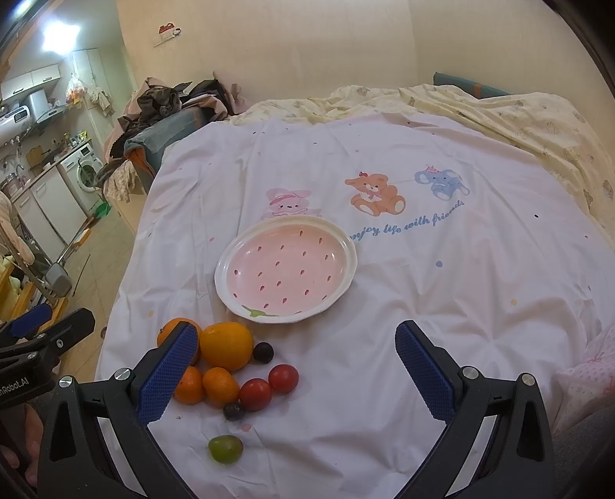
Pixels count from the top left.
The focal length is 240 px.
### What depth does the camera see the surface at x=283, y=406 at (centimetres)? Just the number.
19.7

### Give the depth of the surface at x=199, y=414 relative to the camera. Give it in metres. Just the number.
0.190

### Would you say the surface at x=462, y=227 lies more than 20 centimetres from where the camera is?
yes

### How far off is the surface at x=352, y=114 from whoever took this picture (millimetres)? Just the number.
913

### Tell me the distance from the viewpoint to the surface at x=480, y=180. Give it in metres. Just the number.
0.410

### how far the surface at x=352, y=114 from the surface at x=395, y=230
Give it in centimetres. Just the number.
78.3

